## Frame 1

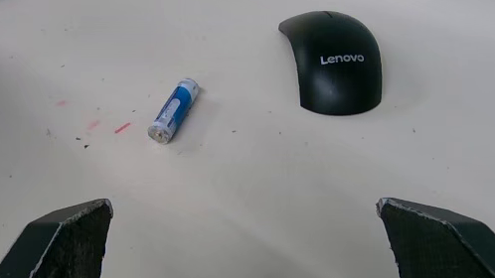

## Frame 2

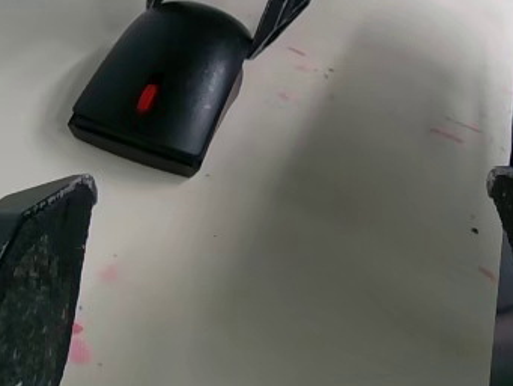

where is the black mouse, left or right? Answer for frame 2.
Left.

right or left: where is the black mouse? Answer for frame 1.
Right.

